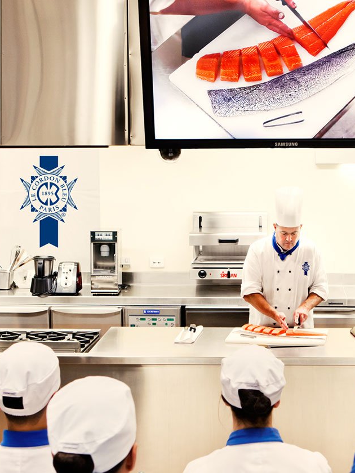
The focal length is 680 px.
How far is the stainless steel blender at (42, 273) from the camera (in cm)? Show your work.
Opposite edges: (45, 255), (42, 296)
True size: about 33.5 cm
Size in pixels = sqrt((45 - 42)^2 + (296 - 255)^2) = 41 px
Depth = focal length * true size / size in pixels = 680 * 33.5 / 41 = 555.6 cm
